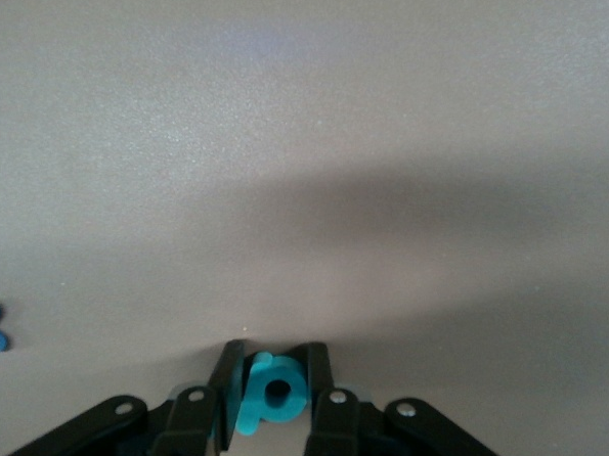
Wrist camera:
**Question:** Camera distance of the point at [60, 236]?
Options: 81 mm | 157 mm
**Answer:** 157 mm

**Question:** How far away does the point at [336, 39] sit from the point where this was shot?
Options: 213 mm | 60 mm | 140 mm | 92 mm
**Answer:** 140 mm

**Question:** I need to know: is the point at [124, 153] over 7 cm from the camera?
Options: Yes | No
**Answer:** Yes

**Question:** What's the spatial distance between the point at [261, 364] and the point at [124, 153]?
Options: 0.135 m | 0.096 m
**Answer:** 0.096 m

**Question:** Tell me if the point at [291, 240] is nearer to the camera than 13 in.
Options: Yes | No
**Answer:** Yes

